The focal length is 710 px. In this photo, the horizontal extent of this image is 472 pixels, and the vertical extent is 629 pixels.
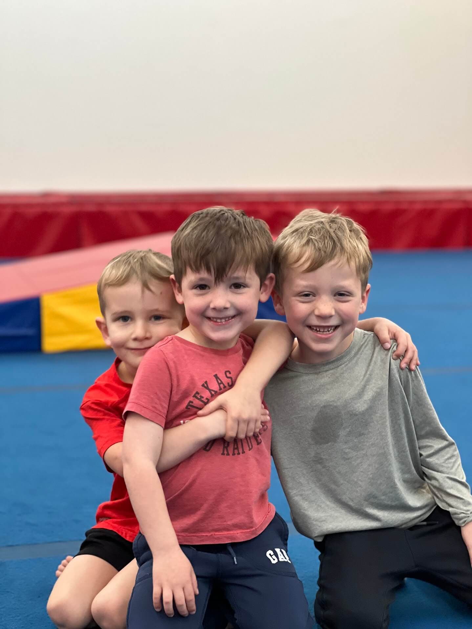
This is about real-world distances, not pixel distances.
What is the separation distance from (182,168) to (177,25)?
4.06ft

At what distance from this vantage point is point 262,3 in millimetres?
6328

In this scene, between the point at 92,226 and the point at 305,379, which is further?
the point at 92,226

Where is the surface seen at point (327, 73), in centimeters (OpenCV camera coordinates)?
(84, -222, 653)

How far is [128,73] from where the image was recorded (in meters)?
6.29

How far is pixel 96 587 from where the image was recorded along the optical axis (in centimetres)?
153

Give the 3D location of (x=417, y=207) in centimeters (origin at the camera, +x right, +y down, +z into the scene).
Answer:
(164, -97, 640)

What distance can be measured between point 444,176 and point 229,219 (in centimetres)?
598

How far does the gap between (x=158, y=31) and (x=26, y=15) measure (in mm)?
1138

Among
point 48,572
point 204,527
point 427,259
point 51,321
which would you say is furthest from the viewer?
point 427,259

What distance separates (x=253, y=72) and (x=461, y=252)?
2.50m

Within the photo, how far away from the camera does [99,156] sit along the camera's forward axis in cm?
643

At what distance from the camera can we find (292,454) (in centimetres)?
158

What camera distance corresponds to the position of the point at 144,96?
6.36 metres

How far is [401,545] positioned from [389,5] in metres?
6.02

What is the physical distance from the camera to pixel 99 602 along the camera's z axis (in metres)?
1.44

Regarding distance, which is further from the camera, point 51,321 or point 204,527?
point 51,321

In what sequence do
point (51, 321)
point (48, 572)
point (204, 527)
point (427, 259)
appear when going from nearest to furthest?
point (204, 527), point (48, 572), point (51, 321), point (427, 259)

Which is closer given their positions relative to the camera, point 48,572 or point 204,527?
point 204,527

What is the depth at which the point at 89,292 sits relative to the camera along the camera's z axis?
3529 millimetres

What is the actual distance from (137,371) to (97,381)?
20 cm

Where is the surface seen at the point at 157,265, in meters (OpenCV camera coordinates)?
(-0.17, -0.11, 1.56)

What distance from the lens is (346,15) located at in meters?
6.42
